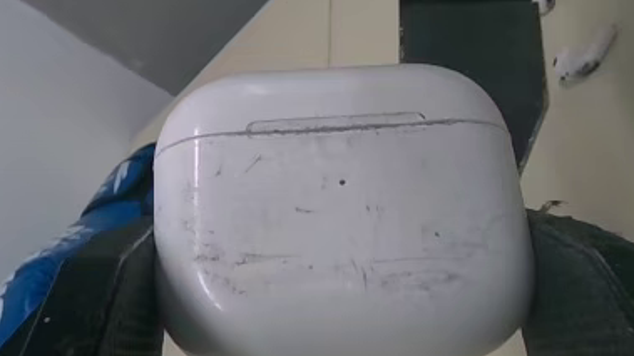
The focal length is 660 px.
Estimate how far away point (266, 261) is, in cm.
8.4
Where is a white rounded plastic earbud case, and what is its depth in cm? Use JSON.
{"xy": [342, 231], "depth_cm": 8.5}
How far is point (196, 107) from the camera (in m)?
0.094
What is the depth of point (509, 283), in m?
0.084
